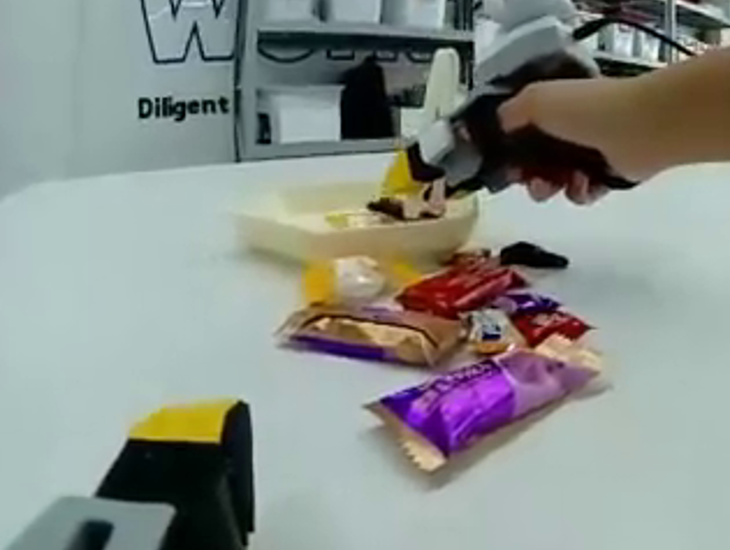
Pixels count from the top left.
What's the range from the camera to the purple packet at [483, 404] in centimeters? Round it. Tell me briefly.
I'd say 16cm.

What's the range from the camera to the point at [337, 138] in centimeters? Round it. Tell me briefly.
I'd say 234cm.

What's the range from the camera to the point at [267, 353] in centimeters? Round it. Tell me briefly.
I'd say 23cm.

What's the range from the camera to the pale yellow container at [297, 233] in centimeters? Round it. Tell me briefly.
I'd say 33cm.

